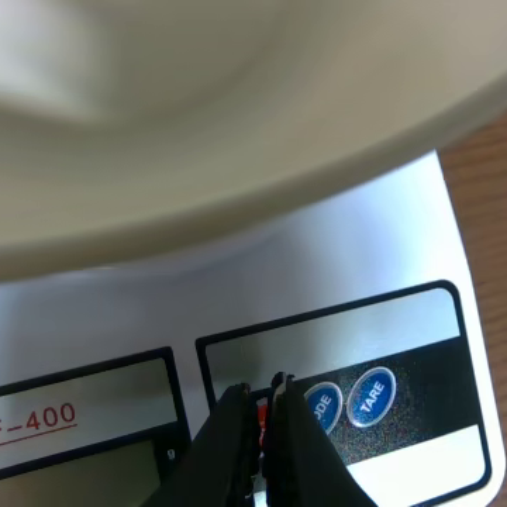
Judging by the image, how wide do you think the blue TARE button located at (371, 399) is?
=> Roughly 15 mm
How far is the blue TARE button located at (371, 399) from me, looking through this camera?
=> Roughly 113 mm
